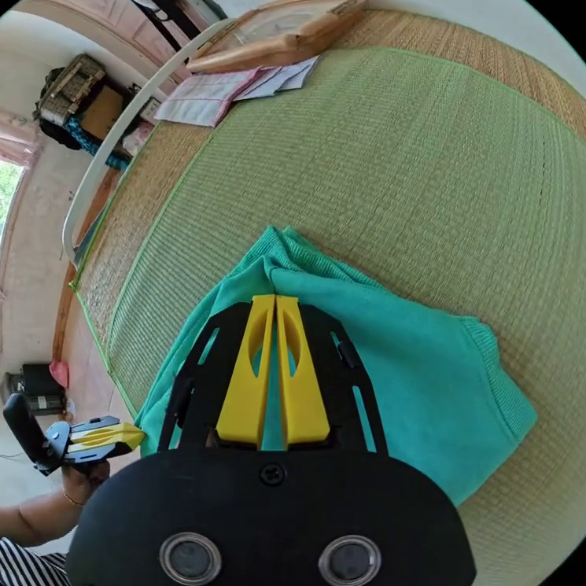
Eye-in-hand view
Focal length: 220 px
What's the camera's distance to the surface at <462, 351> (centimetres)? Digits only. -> 16.3
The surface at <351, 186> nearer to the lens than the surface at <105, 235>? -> Yes
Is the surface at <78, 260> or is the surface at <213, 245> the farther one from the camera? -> surface at <78, 260>
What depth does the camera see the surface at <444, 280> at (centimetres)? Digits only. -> 19.8
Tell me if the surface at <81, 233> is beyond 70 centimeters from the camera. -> Yes
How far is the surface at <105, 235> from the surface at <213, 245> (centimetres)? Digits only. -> 47.0
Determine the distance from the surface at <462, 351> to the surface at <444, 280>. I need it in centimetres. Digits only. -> 7.3
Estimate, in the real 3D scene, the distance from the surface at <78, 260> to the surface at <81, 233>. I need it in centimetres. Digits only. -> 214.6
